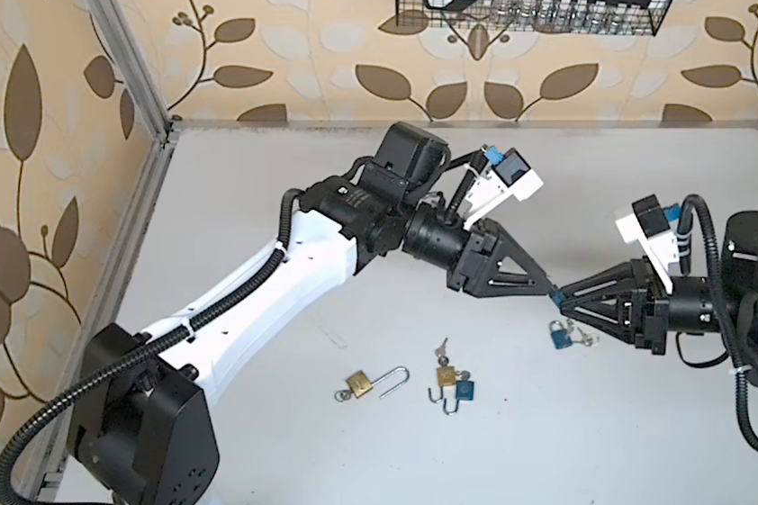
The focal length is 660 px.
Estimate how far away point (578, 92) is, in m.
1.22
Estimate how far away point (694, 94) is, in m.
1.21
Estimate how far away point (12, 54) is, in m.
0.86
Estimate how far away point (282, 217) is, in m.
0.56
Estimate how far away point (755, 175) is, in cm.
117.7
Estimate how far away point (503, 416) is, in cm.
89.1
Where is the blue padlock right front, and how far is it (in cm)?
(559, 338), 95.3 cm
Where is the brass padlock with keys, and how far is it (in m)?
(446, 374), 0.917 m
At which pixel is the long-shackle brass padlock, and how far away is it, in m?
(358, 383), 0.910 m
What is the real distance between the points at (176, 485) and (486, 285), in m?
0.33
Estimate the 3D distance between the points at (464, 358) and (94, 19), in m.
0.79
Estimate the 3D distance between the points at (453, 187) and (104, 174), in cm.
69.4
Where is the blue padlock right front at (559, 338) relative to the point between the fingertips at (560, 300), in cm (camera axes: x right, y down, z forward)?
4.6, 9.7, 25.1
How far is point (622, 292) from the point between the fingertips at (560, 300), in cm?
7.1
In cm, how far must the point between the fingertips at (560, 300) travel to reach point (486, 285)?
9.4
